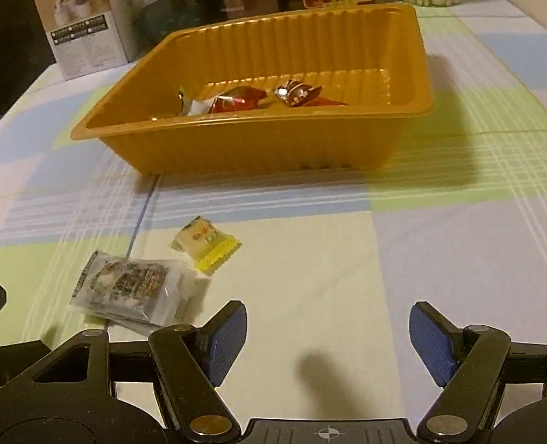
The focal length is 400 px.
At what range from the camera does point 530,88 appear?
0.311m

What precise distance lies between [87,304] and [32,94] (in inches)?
21.94

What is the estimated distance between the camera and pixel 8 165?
42.6 centimetres

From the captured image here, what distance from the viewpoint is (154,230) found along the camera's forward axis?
0.932ft

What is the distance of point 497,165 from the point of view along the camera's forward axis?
252 millimetres

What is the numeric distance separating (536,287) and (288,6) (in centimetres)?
53.4

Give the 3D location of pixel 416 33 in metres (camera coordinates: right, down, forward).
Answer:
(0.111, -0.153, 0.284)

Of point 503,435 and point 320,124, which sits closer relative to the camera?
point 503,435

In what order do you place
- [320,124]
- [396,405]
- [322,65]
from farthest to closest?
[322,65], [320,124], [396,405]

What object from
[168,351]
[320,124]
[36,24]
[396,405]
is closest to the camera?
[168,351]

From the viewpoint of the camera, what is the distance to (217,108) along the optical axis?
32.4cm

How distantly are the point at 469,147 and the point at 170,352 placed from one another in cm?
26.6

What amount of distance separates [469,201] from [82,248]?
28.4 centimetres

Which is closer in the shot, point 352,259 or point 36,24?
point 352,259

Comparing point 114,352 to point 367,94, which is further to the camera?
point 367,94

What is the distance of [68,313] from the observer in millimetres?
248

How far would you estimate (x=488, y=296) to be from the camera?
18.8cm

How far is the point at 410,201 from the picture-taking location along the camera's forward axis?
0.813 ft

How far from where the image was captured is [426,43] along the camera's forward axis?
1.340 feet

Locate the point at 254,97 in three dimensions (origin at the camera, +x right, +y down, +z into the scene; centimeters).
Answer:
(-1.8, -10.6, 33.2)

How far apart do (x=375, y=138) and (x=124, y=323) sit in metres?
0.191

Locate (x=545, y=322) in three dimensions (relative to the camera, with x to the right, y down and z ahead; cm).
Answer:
(13.7, 5.3, 16.7)

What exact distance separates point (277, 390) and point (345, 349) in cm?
3.9
